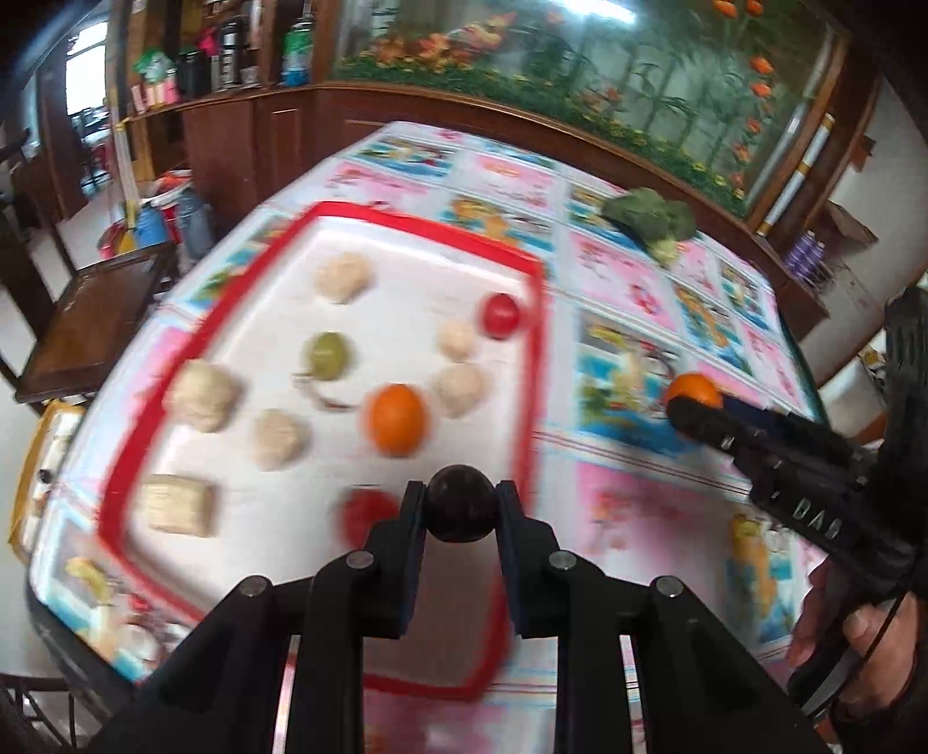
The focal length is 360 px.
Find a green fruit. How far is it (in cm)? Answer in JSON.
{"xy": [328, 355], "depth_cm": 18.4}
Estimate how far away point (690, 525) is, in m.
0.20
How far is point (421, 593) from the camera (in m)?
0.15
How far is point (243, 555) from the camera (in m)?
0.14
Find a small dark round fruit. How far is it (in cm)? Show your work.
Pixel: (461, 501)
Edges: (461, 464), (461, 543)
Size in pixels = 543 - 464 = 79 px
Real size ≈ 2.5 cm
Depth = focal length × real size / size in pixels = 360 × 2.5 / 79 = 11.4 cm
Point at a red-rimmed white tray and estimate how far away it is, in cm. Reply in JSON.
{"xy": [525, 371], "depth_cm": 22.0}
